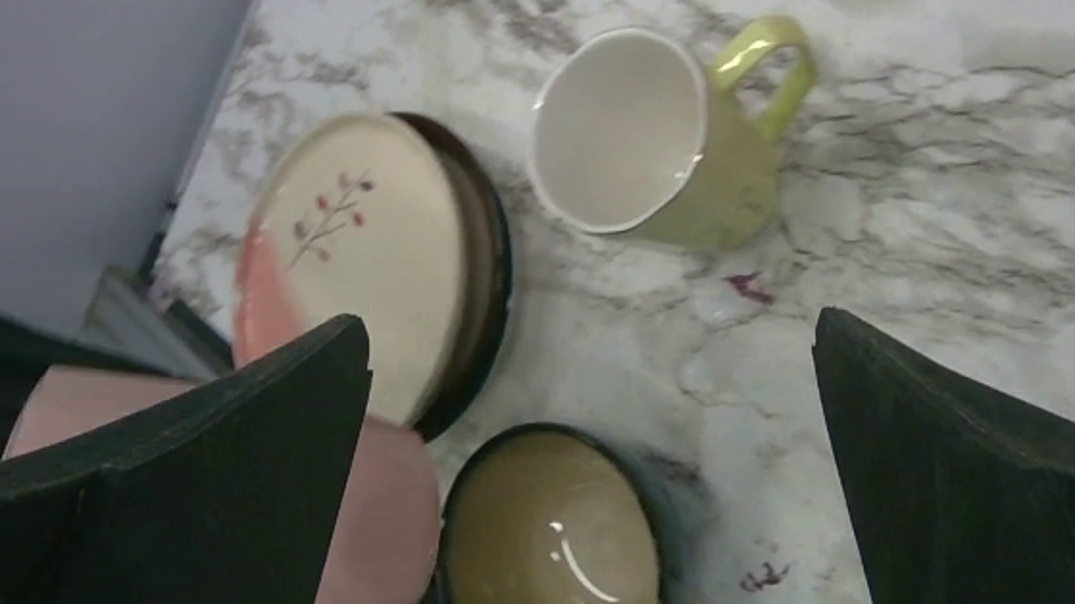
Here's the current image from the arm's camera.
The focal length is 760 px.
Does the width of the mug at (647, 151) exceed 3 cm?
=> Yes
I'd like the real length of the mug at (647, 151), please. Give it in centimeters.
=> 10.9 cm
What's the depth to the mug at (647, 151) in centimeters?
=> 33.7 cm
